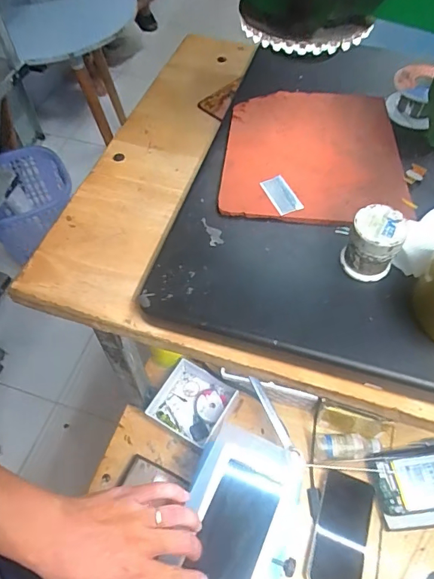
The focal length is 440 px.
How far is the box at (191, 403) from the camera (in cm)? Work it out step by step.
Edges: (209, 373), (172, 431)
Physical span ≈ 10.7 cm
Span in pixels = √((209 - 172)² + (431 - 373)²) = 69 px
Depth = focal length · physical span / span in pixels = 440 · 10.7 / 69 = 68.2 cm
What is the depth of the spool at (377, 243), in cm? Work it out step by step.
Edges: (388, 206), (359, 281)
Physical span ≈ 5.4 cm
Span in pixels = √((388 - 359)² + (281 - 206)²) = 80 px
Depth = focal length · physical span / span in pixels = 440 · 5.4 / 80 = 29.7 cm
